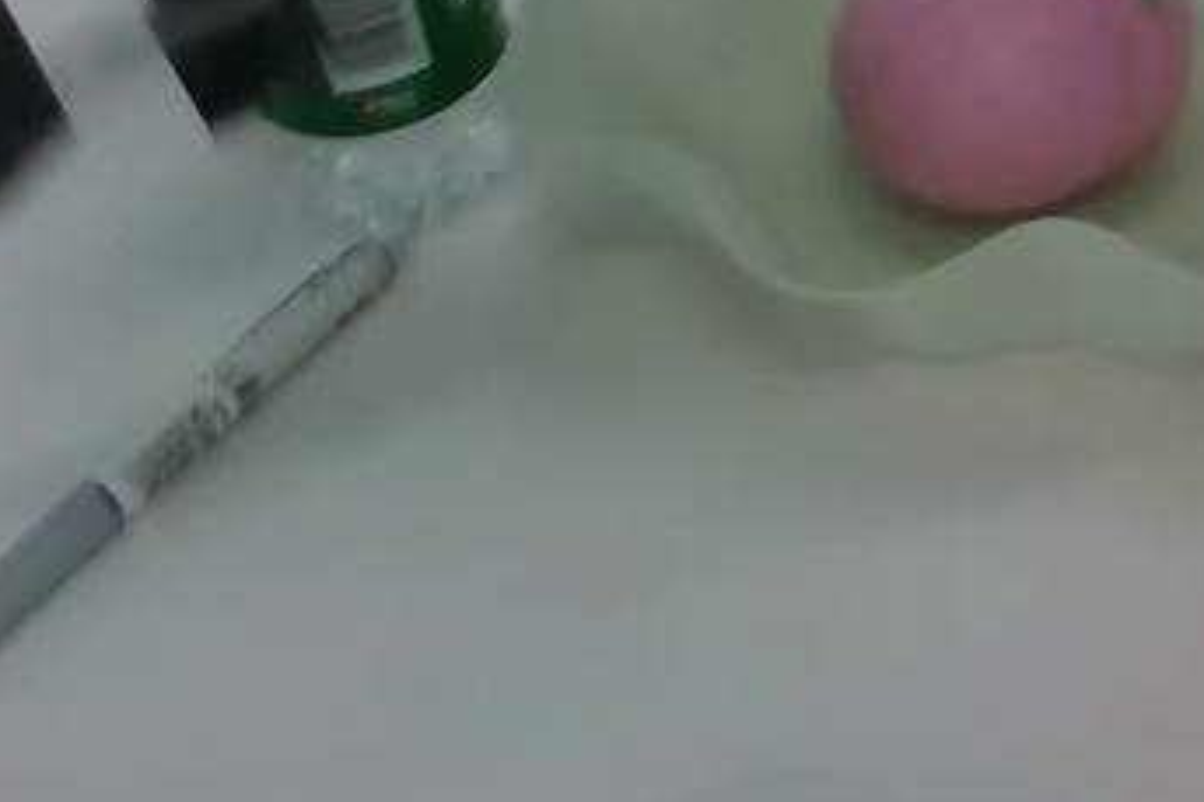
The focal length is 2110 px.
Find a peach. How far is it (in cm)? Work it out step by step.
Location: (1006, 40)
Opposite edges: (831, 49), (1188, 49)
Span in the image = 1188 − 831 = 357 px
Physical span ≈ 6.4 cm
Depth = focal length × physical span / span in the image = 2110 × 6.4 / 357 = 37.8 cm
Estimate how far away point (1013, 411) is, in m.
0.38
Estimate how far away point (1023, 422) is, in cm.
38.2
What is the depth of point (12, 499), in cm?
43.9
